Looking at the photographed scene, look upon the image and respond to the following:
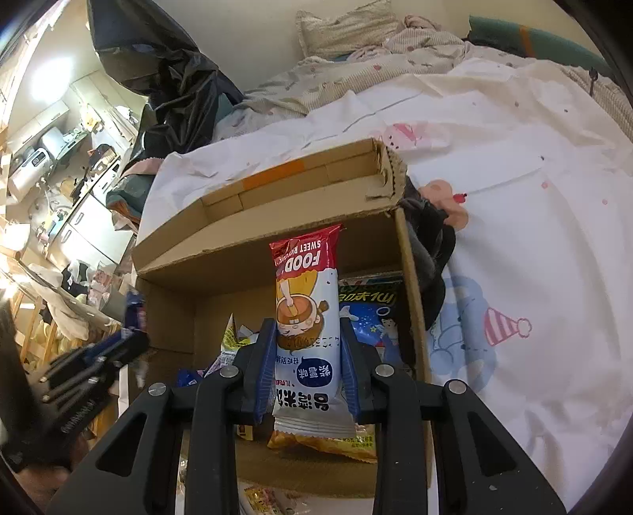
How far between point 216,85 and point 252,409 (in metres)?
0.820

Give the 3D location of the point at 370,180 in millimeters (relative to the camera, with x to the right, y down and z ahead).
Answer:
(69, -90, 248)

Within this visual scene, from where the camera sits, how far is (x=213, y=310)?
293mm

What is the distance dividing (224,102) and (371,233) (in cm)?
116.6

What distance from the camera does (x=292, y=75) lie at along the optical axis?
909mm

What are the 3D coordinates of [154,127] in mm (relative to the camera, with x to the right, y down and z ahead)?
(-438, -392, 520)

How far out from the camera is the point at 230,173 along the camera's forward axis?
53.5cm

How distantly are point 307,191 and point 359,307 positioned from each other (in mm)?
194

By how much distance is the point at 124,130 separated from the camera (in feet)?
6.438

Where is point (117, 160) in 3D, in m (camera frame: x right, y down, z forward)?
(-2.207, -1.201, 2.014)

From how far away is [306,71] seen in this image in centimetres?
85.9

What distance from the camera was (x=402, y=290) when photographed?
0.188m

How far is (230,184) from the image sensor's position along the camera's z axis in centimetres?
34.3

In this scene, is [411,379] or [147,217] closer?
[411,379]

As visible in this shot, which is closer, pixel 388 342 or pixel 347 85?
pixel 388 342

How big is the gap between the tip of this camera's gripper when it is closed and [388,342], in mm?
67

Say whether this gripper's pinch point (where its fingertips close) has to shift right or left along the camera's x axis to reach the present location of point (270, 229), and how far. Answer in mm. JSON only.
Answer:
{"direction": "left", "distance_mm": 28}

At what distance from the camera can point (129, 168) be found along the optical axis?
445mm

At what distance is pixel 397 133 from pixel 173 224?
38.1cm

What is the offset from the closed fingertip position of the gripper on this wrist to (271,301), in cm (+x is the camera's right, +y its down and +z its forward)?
(-3.9, 0.5, 13.4)

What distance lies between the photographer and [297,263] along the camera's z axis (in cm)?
11.6

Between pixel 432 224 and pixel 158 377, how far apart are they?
0.346 meters

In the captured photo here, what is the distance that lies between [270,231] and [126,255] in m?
2.644

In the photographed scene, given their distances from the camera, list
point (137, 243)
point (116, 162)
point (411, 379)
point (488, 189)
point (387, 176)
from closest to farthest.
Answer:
point (411, 379) → point (387, 176) → point (488, 189) → point (137, 243) → point (116, 162)

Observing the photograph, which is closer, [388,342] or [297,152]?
[388,342]

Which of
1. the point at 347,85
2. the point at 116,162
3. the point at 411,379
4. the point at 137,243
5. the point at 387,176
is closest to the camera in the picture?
the point at 411,379

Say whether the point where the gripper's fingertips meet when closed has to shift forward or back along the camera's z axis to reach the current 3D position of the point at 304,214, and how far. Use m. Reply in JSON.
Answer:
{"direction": "forward", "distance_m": 0.057}
